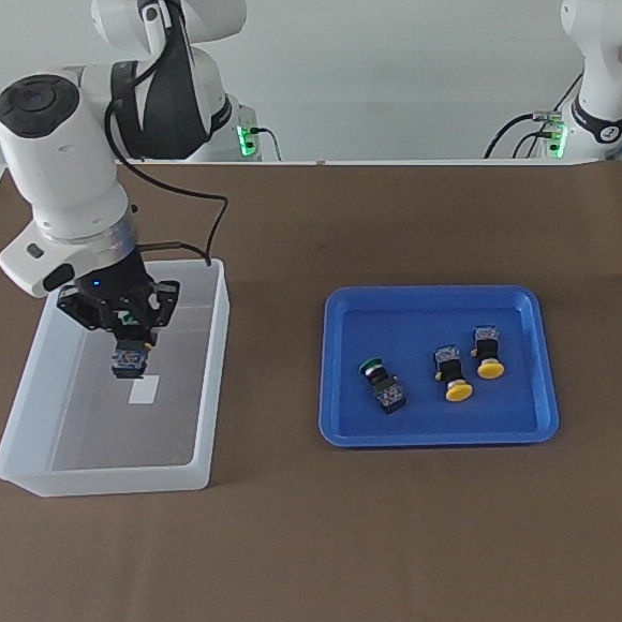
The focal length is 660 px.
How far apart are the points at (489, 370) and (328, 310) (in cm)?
26.3
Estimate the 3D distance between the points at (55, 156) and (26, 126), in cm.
3.1
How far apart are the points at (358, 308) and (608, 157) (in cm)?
66.6
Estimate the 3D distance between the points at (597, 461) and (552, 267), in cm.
34.0
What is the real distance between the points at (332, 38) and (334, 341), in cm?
105.6
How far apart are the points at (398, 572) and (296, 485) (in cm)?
17.5
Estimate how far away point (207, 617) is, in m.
0.79
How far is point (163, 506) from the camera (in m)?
0.86
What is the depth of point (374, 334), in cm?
102.1
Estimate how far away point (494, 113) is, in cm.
194.9
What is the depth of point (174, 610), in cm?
78.8
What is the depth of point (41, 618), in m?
0.78
